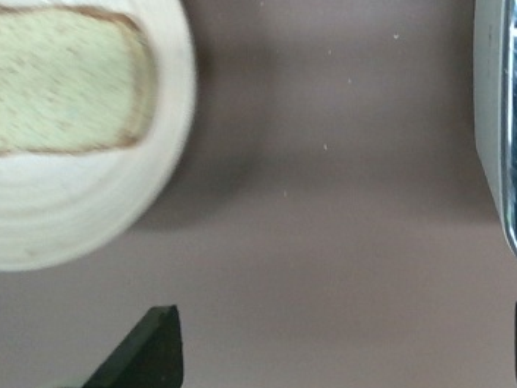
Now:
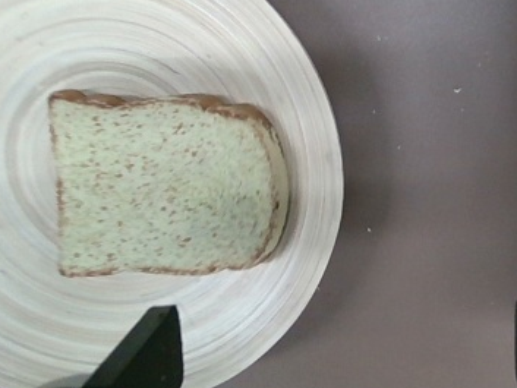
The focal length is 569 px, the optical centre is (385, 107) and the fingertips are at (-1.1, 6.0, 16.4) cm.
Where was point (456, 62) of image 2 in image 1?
[395, 14]
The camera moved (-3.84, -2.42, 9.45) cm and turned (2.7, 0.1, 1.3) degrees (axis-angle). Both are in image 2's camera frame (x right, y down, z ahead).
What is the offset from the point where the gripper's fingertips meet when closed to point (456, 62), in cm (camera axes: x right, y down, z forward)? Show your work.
In image 1: (395, 14)
Lens distortion: small
Without the rotation = (395, 14) rotated by (-2.7, -0.1, -1.3) degrees = (392, 41)
Disparity in x = 392 − 456 = -64 px
Pixels from centre = 392 − 385 = 7 px
Depth = (focal length × move right − pixels from centre × move ahead) ÷ disparity = (569 × (-3.84) − 7 × 9.45) ÷ (-64) = (-2184.96 − 66.15) ÷ (-64) = -2251.11 ÷ (-64) = 35.2 cm
Right of the camera = (x − centre x) × depth ÷ focal length = (456 − 385) × 35.2 ÷ 569 = 4.4 cm
Down from the camera = (y − centre y) × depth ÷ focal length = (62 − 107) × 35.2 ÷ 569 = -2.8 cm
Offset = (right, down, depth) − fingertips = (4.4, -2.8, 35.2) − (-1.1, 6.0, 16.4) = (5.5, -8.8, 18.8) cm
Would closing now pinch that exact spot? no
